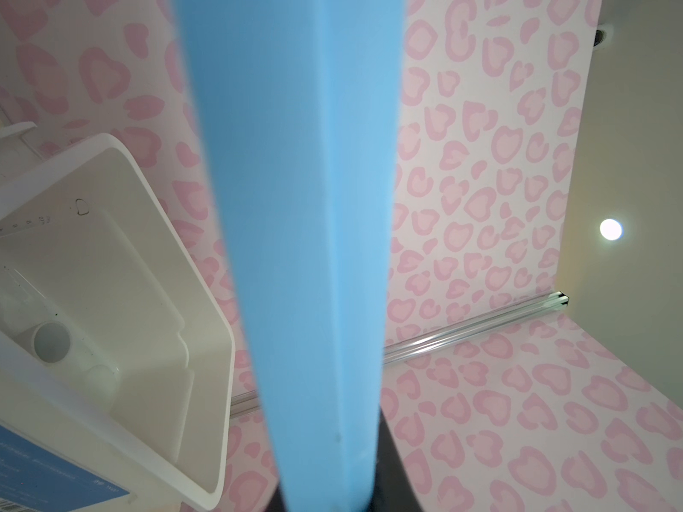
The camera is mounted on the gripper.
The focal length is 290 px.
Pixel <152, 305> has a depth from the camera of 40.2 cm.
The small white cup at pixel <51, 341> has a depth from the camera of 31.3 cm.
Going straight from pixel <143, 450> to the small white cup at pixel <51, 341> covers 19.8 cm.
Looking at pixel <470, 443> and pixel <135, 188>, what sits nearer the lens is pixel <135, 188>.
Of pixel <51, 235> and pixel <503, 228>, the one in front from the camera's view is pixel <51, 235>.
